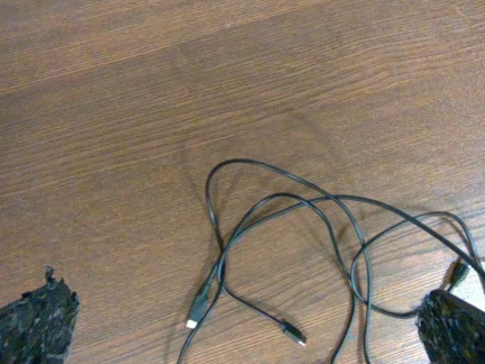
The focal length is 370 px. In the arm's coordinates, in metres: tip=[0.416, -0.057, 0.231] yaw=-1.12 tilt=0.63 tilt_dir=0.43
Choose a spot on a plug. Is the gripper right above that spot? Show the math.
Plug: at (291, 331)
Spot straight below the gripper: (250, 259)
Error right in the image: about 0.037 m
Error up in the image: about -0.062 m
Image right, in the arm's axes = (cos(yaw), sin(yaw)) = (cos(-1.12), sin(-1.12)) = (0.436, -0.900)
Image up, in the arm's axes = (-sin(yaw), cos(yaw)) = (0.900, 0.436)
Move = error right * image right + error up * image up = 0.037 * (0.436, -0.900) + (-0.062) * (0.900, 0.436) = (-0.040, -0.060) m
Target = tip + move = (0.416, -0.057) + (-0.040, -0.060) = (0.376, -0.117) m
Length of the move = sqrt((-0.040)^2 + (-0.060)^2) = 0.072 m
Lined up (within 0.02 m)? 0.072 >= 0.02, so no
